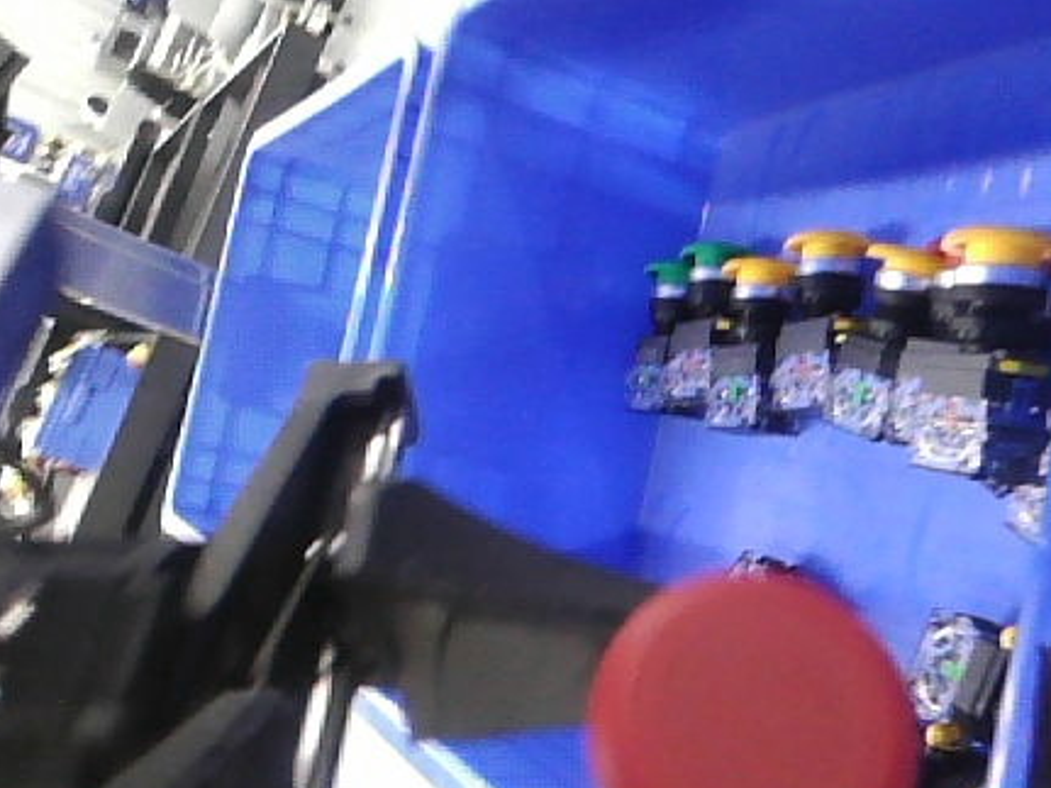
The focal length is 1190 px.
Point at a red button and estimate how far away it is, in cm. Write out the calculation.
Position in the image: (754, 728)
Edges: (602, 780), (911, 712)
Size in pixels = sqrt((911 - 602)^2 + (780 - 712)^2) = 316 px
Actual size ≈ 3.2 cm
Depth = focal length * actual size / size in pixels = 1190 * 3.2 / 316 = 12.1 cm
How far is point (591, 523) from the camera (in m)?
0.594
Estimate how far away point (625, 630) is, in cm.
12.7
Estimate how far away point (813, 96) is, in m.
0.537
